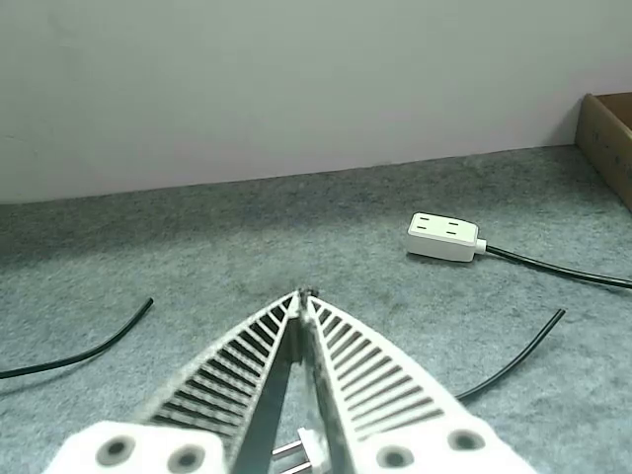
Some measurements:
> Assuming grippers parked at each side edge of the image and the closer one picks things up, will the left gripper pick up the cardboard box at (x=604, y=125)?
no
> Between the cardboard box at (x=604, y=125) and the image centre, which has the smaller pixel x-coordinate, the centre or the object?
the centre
